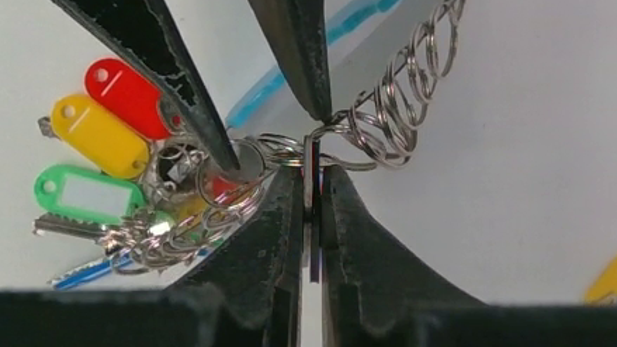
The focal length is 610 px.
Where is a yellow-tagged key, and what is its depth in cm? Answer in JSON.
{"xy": [89, 127], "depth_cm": 27.2}
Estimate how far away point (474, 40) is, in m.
0.34
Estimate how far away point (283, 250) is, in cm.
9.1
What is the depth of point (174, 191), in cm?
27.7
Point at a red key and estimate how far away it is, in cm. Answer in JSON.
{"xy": [122, 90], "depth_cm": 27.6}
